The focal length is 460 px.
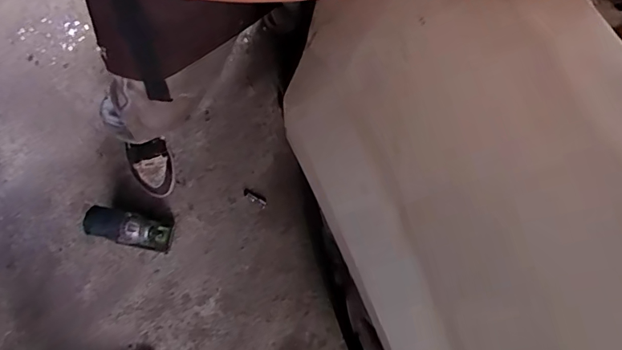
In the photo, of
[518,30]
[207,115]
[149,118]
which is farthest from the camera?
[207,115]

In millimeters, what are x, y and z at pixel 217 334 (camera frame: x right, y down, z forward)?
(-221, 373, 1090)

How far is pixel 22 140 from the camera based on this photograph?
1.17 meters

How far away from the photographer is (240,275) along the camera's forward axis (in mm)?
1115

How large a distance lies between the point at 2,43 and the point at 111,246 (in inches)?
24.68

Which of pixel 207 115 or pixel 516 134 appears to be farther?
pixel 207 115

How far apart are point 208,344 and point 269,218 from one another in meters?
0.32

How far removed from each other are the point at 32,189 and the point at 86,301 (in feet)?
1.00

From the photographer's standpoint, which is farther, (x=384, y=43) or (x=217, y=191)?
(x=217, y=191)

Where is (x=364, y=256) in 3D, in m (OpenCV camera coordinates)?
(0.047, 0.072, 0.415)

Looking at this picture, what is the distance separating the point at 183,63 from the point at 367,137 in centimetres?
33.3

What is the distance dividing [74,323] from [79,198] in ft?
0.96

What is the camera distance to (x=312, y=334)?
109.9 cm

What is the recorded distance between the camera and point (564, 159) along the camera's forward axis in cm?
24.4

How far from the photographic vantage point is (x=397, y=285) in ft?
1.27

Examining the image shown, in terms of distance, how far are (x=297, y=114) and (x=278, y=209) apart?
67.3 centimetres

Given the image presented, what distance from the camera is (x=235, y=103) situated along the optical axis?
122.1 cm

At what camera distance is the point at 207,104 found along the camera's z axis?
3.817 ft

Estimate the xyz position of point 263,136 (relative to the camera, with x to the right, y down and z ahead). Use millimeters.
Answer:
(-123, -98, 1185)

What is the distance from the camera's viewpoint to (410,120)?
1.142ft

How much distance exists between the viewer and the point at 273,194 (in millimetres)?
1158

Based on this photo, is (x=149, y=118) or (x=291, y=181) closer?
(x=149, y=118)

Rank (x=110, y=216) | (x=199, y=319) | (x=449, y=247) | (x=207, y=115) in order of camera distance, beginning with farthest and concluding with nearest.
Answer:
(x=207, y=115) > (x=199, y=319) > (x=110, y=216) > (x=449, y=247)
